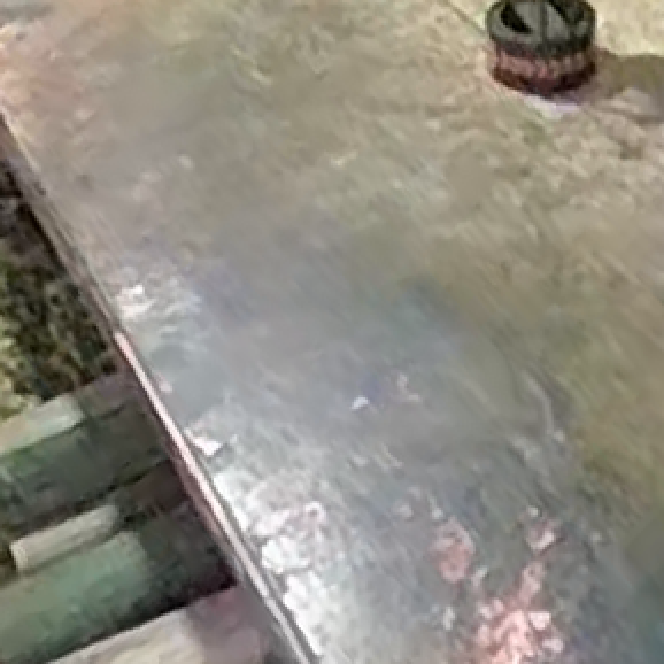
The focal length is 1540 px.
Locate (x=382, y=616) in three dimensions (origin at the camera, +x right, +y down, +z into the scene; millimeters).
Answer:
(20, 111, 616)

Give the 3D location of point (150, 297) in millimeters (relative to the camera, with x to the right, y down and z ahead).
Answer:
(-93, -18, 800)

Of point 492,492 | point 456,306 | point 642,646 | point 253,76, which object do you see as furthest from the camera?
point 253,76

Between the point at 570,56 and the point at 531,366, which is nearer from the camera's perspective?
the point at 531,366

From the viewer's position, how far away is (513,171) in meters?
0.822

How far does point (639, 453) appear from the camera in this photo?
2.139 feet

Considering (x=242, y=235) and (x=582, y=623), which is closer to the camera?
(x=582, y=623)

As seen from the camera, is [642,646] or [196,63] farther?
[196,63]

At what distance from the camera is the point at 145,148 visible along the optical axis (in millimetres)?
888

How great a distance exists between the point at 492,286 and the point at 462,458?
111 mm

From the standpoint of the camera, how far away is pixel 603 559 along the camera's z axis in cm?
61.5

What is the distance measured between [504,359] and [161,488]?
52.8 cm

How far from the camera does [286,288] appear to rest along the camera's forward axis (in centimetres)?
77.7

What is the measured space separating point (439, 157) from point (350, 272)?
10.4cm

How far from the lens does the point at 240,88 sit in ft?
2.941

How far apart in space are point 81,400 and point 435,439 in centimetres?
56.3

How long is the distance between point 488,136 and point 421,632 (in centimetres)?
33.8

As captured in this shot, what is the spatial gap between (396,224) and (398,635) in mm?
262

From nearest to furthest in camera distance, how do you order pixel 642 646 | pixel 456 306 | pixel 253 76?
1. pixel 642 646
2. pixel 456 306
3. pixel 253 76

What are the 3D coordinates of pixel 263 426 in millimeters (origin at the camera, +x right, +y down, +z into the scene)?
(-31, 42, 701)

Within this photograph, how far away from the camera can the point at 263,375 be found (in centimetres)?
72.7

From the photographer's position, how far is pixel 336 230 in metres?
0.806

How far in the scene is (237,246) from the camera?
813mm
